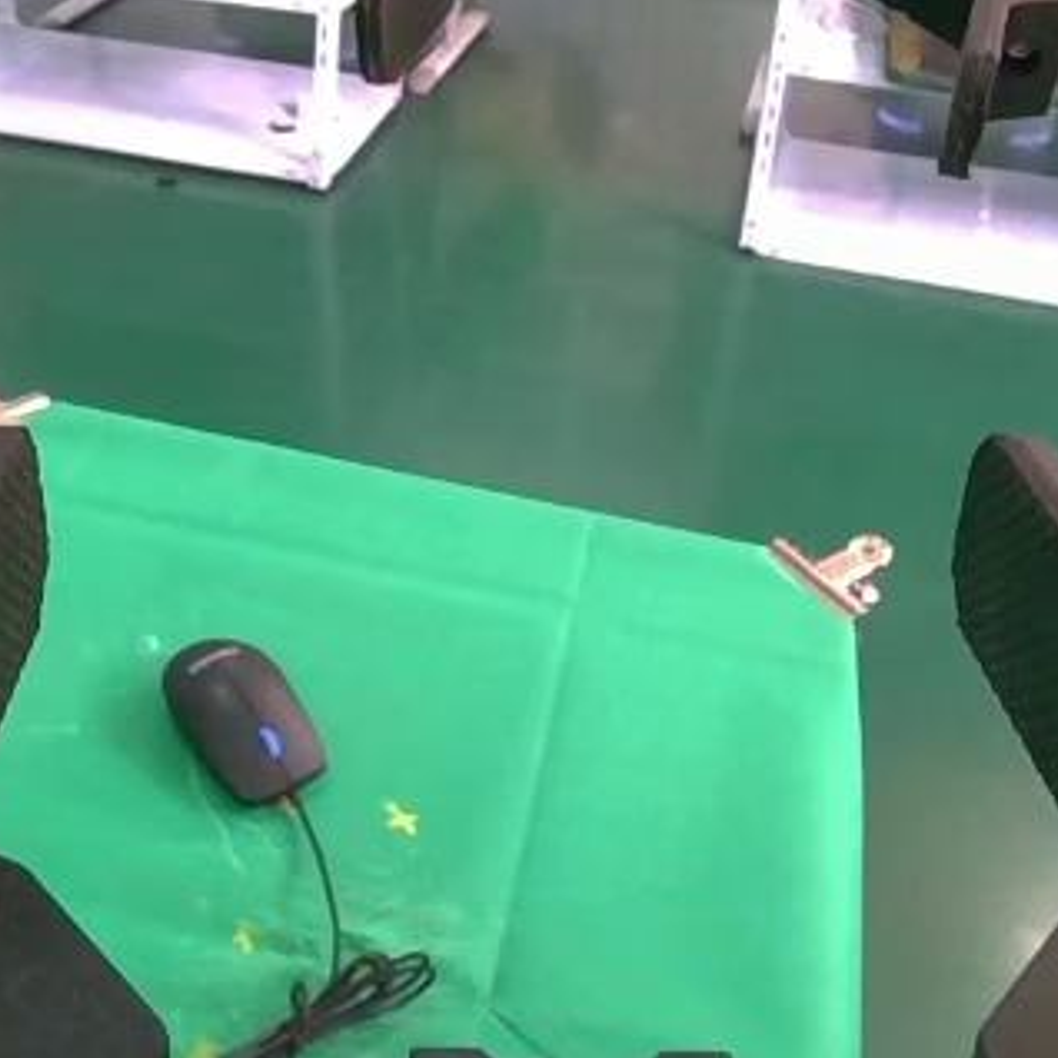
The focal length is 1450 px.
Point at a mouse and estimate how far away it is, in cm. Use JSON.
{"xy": [227, 693], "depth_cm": 73.3}
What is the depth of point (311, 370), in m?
2.489
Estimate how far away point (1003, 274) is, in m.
2.918
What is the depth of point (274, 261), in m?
2.801
